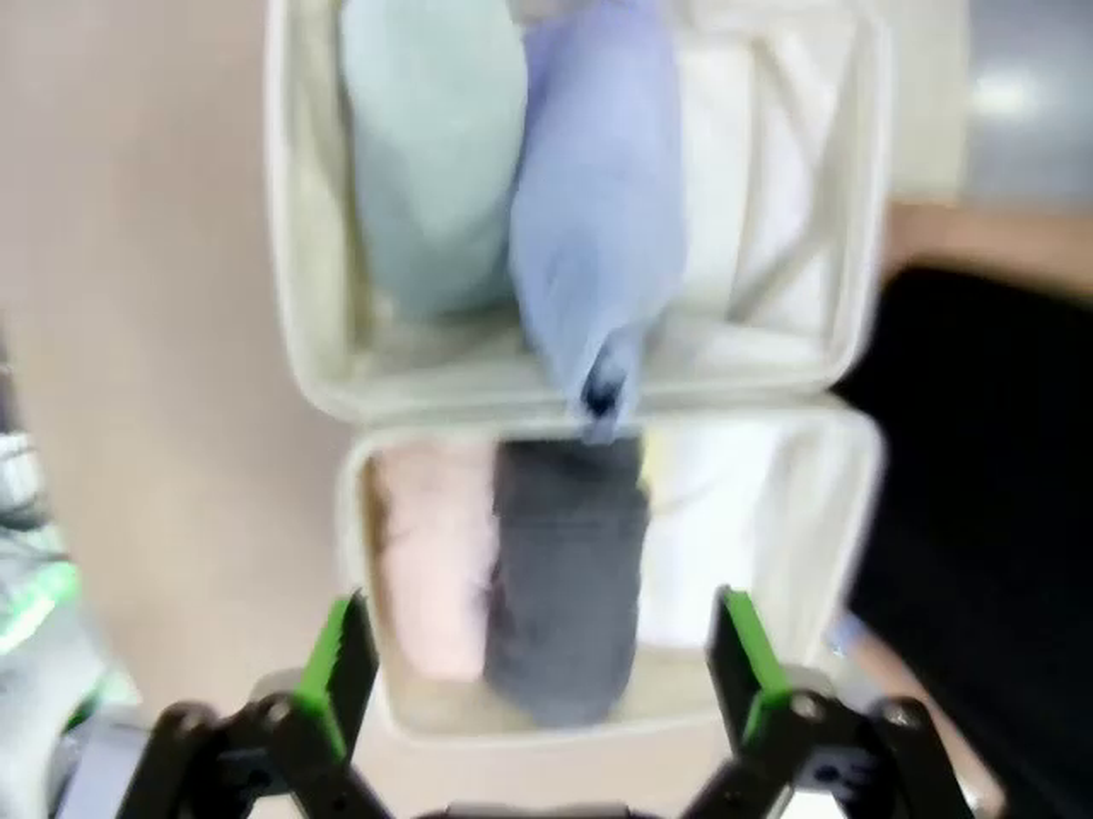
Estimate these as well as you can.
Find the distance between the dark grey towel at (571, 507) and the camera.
Roughly 0.289 m

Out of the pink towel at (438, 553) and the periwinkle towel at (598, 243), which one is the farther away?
The pink towel

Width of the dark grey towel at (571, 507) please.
Roughly 0.078 m

